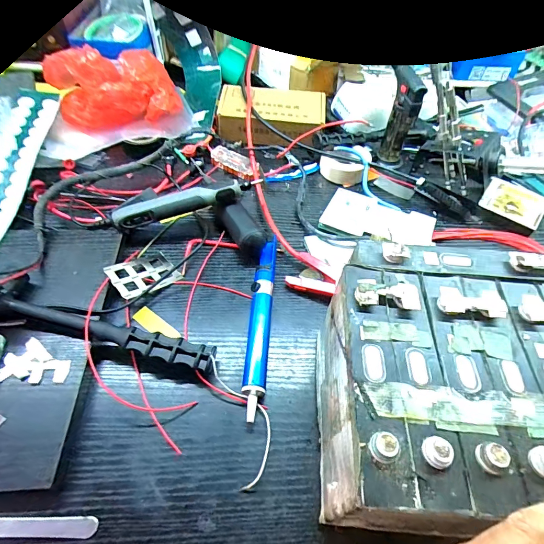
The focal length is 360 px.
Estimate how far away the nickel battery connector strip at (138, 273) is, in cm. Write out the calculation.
Edges: (112, 285), (173, 264)
Physical size ≈ 6.4 cm
Size in pixels = √((173 - 112)² + (285 - 264)²) = 65 px
Distance = focal length · physical size / size in pixels = 360 · 6.4 / 65 = 35.4 cm
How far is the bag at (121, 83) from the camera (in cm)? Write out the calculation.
Edges: (46, 83), (173, 83)
Physical size ≈ 17.1 cm
Size in pixels = 173 - 46 = 127 px
Distance = focal length · physical size / size in pixels = 360 · 17.1 / 127 = 48.5 cm
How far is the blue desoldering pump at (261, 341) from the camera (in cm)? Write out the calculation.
Edges: (267, 241), (250, 423)
Physical size ≈ 17.0 cm
Size in pixels = √((267 - 250)² + (423 - 241)²) = 183 px
Distance = focal length · physical size / size in pixels = 360 · 17.0 / 183 = 33.4 cm
